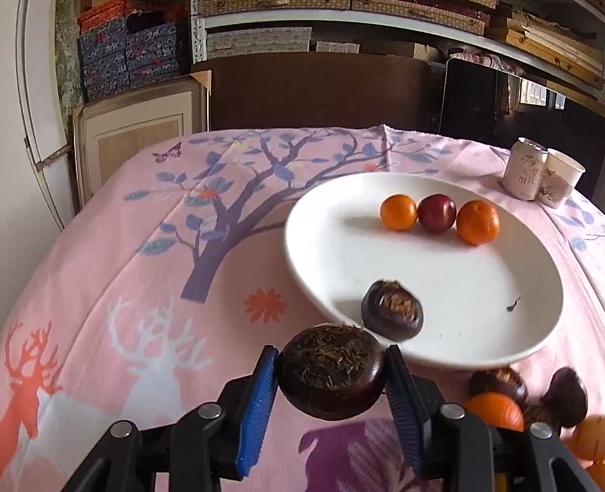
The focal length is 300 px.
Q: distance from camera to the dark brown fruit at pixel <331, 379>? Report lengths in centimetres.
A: Along the camera's viewing axis, the dark brown fruit at pixel <331, 379> is 10 centimetres out.
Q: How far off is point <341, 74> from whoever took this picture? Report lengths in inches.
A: From where the picture was taken, point <341, 74> is about 38 inches away.
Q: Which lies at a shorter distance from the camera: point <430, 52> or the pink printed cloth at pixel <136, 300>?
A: The nearer to the camera, of point <430, 52> and the pink printed cloth at pixel <136, 300>, is the pink printed cloth at pixel <136, 300>.
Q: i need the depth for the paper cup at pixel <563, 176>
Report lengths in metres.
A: The estimated depth of the paper cup at pixel <563, 176> from the camera is 0.33 metres.
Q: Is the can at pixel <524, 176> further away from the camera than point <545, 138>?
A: No.
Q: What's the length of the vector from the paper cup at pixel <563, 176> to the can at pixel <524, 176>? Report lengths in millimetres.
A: The vector from the paper cup at pixel <563, 176> to the can at pixel <524, 176> has a length of 71 millimetres.
